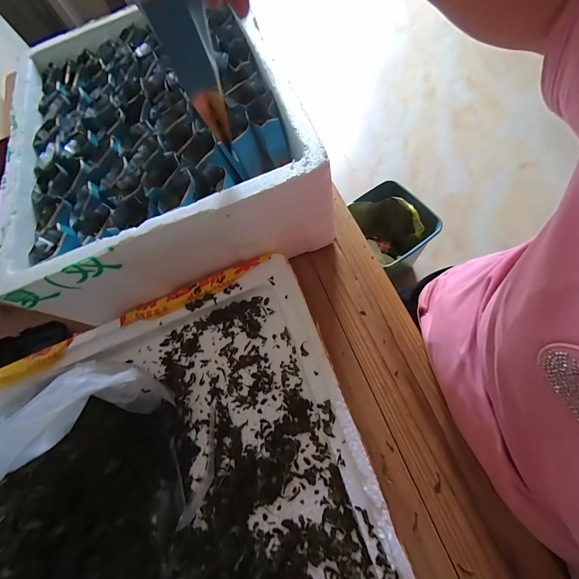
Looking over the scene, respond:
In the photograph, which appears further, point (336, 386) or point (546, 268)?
point (336, 386)

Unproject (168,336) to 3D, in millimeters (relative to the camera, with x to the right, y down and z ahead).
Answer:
(-164, 62, 394)

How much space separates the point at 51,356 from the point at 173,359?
16.2cm

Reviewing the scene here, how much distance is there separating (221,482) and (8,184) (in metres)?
0.426

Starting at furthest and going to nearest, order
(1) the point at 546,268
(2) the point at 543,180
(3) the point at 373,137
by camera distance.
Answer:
(3) the point at 373,137 > (2) the point at 543,180 > (1) the point at 546,268

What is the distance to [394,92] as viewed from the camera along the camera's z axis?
1.170m

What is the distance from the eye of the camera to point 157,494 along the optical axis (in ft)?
1.097

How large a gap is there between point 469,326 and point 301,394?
19.6 cm

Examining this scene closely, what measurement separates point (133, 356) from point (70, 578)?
0.209 meters

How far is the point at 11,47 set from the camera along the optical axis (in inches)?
41.68

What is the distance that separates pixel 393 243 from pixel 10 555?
0.924m

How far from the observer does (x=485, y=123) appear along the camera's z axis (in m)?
1.056

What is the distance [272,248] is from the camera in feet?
1.214

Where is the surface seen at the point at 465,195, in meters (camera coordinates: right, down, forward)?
(0.649, -0.350, 1.017)

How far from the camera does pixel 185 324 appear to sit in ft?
1.288

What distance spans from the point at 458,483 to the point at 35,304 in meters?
0.481

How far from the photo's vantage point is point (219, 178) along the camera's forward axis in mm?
324

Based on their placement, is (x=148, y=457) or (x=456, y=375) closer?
(x=456, y=375)

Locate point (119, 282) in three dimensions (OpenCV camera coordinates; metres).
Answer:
(-0.192, -0.009, 0.327)

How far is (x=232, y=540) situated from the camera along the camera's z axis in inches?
11.73

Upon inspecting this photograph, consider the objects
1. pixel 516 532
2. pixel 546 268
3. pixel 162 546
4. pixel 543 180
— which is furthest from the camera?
pixel 543 180

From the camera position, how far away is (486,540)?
27.8cm

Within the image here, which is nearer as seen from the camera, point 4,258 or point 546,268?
point 546,268
